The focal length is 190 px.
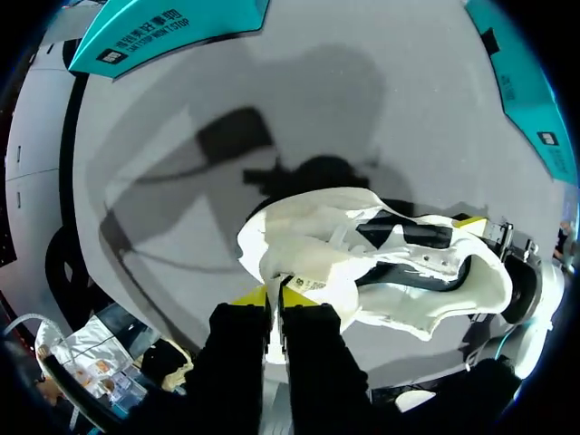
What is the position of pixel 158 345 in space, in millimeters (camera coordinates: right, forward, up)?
(-1108, 1132, -1140)

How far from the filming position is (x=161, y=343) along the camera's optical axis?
1146mm

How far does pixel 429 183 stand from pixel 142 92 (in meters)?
0.446

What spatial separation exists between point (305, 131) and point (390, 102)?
0.104m

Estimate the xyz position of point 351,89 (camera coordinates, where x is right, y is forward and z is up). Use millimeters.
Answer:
(73, 166, 139)

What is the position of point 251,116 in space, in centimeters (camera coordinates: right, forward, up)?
(-3.6, 19.3, 11.3)

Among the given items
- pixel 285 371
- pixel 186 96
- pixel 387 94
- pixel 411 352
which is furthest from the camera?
pixel 285 371

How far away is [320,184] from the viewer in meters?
0.198

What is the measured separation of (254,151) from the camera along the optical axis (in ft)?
0.666

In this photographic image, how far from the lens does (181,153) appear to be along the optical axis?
0.220 m

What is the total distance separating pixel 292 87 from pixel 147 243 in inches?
12.85

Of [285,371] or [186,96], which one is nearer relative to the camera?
[186,96]

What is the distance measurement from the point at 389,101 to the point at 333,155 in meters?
0.095

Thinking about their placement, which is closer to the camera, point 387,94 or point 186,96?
point 387,94

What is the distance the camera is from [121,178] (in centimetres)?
25.6

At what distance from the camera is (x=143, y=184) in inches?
9.69

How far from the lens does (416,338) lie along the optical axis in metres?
0.221

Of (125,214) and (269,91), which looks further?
(125,214)

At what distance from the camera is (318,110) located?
7.05 inches

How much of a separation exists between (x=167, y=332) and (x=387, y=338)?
0.468 metres

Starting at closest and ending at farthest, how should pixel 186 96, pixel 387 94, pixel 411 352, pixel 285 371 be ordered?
pixel 387 94
pixel 186 96
pixel 411 352
pixel 285 371

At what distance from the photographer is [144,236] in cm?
27.1

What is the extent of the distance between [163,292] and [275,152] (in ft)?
1.057
